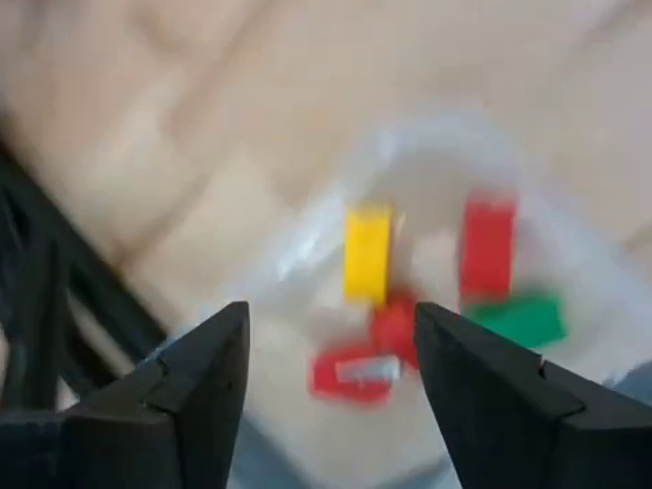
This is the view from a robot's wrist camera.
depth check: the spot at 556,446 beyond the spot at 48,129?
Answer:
No
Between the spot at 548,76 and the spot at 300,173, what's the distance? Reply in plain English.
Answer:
In the real scene, the spot at 548,76 and the spot at 300,173 are separated by 10.5 centimetres, point to point.
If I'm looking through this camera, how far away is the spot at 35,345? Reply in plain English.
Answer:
The scene depth at the spot at 35,345 is 18.5 centimetres.
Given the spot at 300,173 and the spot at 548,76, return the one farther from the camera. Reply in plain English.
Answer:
Between the spot at 300,173 and the spot at 548,76, the more distant from the lens is the spot at 300,173.
